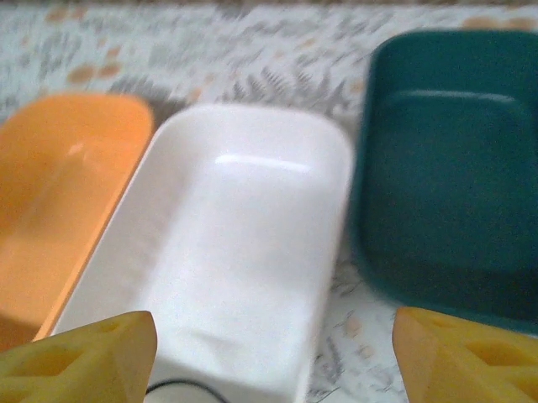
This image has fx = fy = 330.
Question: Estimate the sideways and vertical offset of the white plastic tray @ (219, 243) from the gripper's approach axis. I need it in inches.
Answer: It's 1.8 in left and 3.2 in down.

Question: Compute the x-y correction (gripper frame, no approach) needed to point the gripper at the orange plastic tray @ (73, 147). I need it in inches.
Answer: You'd move 8.7 in left and 1.1 in down.

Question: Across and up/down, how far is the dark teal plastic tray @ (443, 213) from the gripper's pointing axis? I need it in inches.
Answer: Shift 5.5 in right and 2.0 in down.

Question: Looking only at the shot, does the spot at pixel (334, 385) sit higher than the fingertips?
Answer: No.

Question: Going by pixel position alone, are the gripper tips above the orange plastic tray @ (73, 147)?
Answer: No.

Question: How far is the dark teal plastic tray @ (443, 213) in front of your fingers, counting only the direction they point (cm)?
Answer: Roughly 16.7 cm ahead of the tips.

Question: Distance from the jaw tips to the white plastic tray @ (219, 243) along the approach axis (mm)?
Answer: 174 mm ahead.

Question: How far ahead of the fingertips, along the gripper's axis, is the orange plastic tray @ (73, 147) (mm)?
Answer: About 289 mm along the axis.

